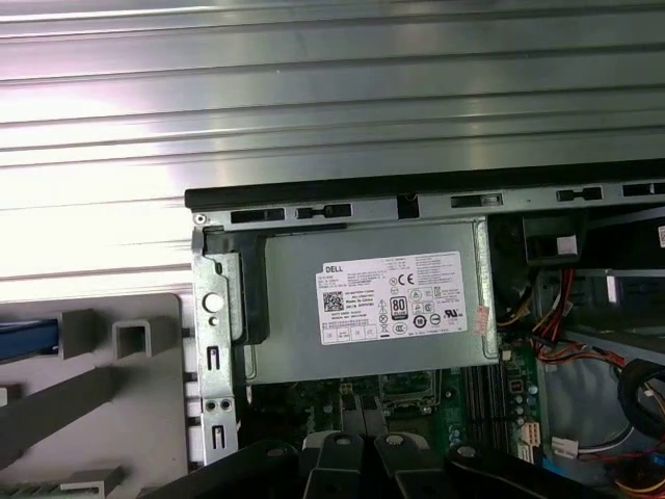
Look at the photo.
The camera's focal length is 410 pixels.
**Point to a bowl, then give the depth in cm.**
No bowl in view, so I can't say.

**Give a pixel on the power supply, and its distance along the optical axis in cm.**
[379, 306], 22 cm

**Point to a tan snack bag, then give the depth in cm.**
I can't tell, because I don't see any tan snack bag.

